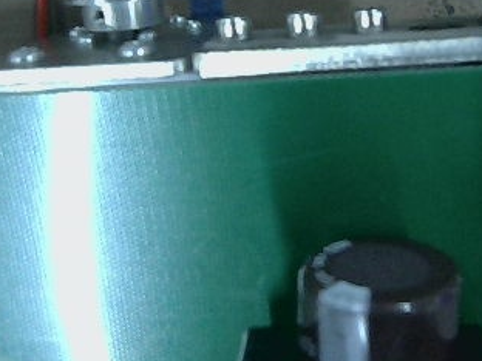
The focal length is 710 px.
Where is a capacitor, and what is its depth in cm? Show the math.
Pixel: (379, 301)
Opposite edges: (302, 357), (451, 357)
Span in the image = 451 - 302 = 149 px
Actual span ≈ 2.9 cm
Distance = focal length · actual span / span in the image = 710 · 2.9 / 149 = 13.8 cm
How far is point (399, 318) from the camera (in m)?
0.129
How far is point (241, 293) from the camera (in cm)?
15.7
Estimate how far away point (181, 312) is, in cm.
15.9
